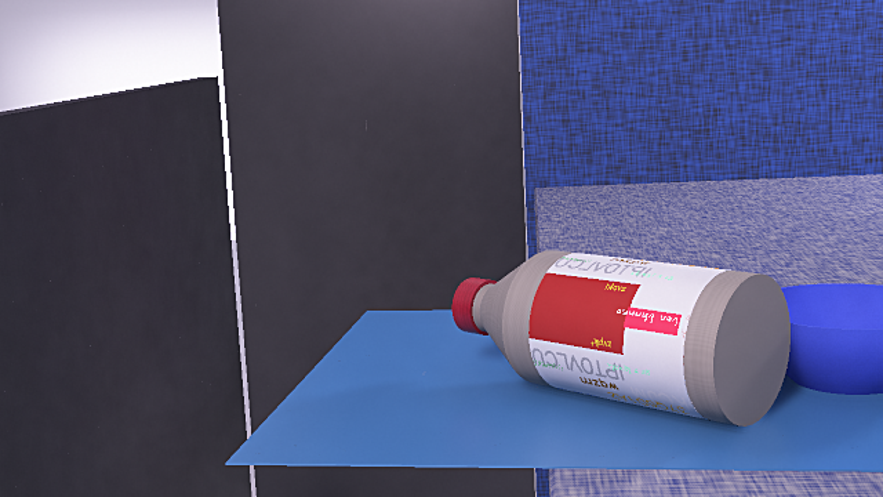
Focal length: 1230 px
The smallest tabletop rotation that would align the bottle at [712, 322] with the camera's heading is 46 degrees.
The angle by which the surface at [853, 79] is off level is 90 degrees.
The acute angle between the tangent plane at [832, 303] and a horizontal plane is 72 degrees.
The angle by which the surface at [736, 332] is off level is 90 degrees.
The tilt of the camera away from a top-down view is 80 degrees.
